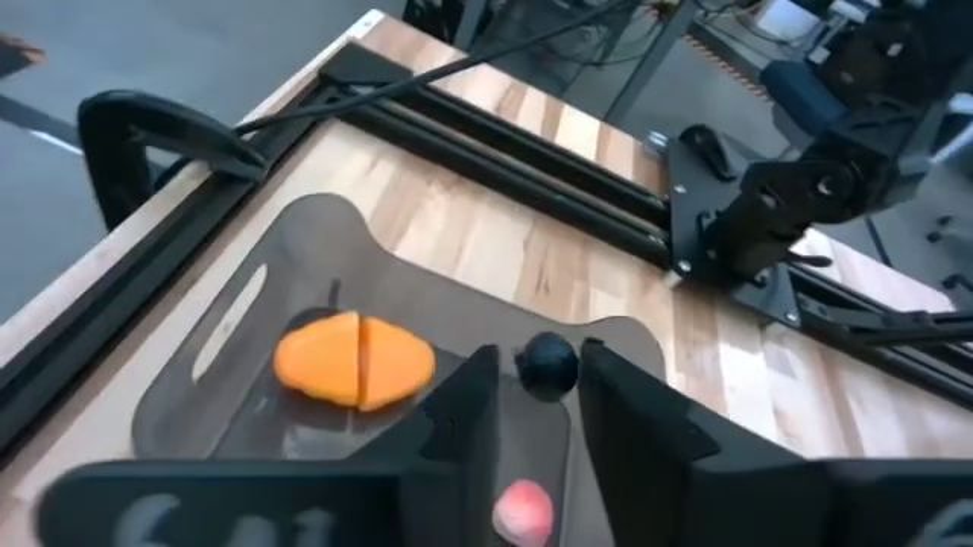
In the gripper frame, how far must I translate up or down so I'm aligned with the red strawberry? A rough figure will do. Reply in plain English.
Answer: In the gripper frame, the vertical correction needed to align with the red strawberry is 12 cm down.
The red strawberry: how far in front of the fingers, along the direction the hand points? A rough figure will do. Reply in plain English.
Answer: The approach depth from the fingertips to the red strawberry is about 7 cm.
